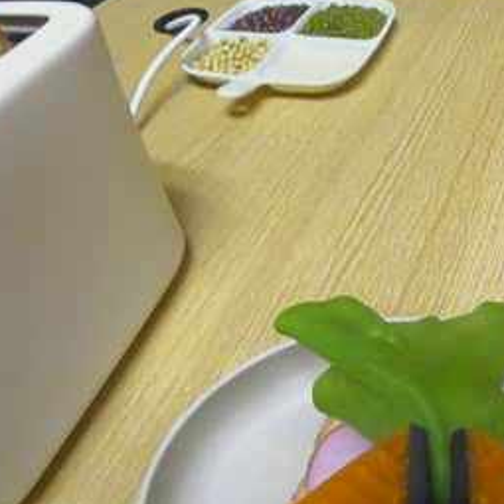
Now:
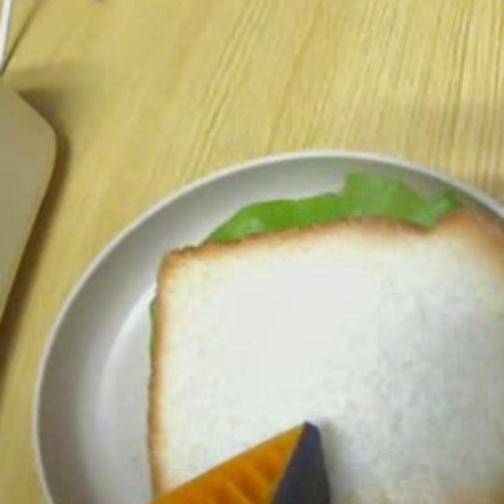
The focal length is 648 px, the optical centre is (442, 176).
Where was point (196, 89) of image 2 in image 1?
[329, 233]
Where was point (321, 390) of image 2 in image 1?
out of view
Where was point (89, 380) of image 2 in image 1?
[195, 475]
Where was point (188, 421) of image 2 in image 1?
out of view
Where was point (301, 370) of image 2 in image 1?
out of view
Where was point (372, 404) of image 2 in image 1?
out of view
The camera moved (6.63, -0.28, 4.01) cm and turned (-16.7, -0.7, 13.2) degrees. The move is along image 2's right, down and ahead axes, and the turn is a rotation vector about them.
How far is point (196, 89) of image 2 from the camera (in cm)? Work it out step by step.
In image 1: (329, 233)
Lens distortion: too large to triangulate
Depth by eye ≈ 31.5 cm
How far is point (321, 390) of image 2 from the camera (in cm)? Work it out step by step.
In image 1: out of view, so can't triangulate
Depth by eye ≈ 14.8 cm
